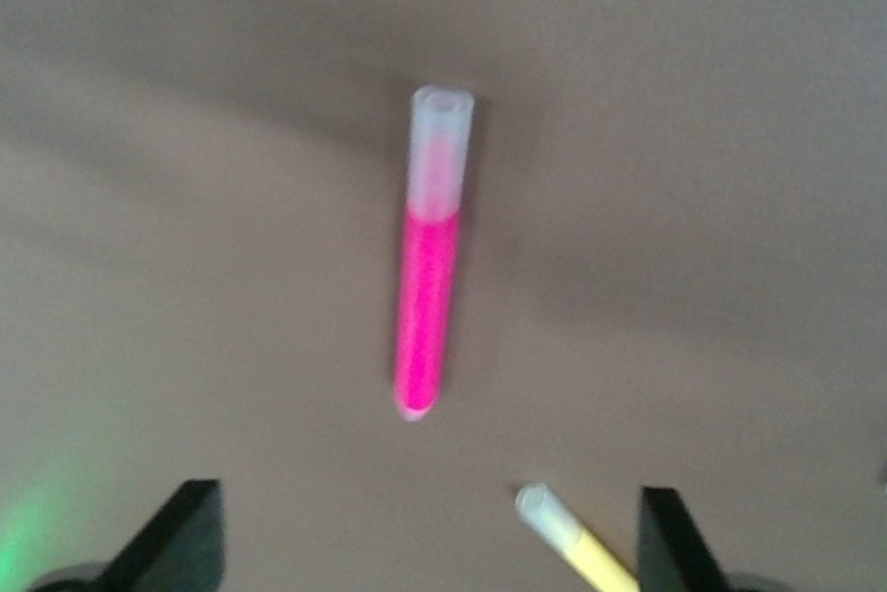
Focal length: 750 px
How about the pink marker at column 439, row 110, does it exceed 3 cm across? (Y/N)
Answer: N.
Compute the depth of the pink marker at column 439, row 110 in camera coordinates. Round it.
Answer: I'd say 20 cm.
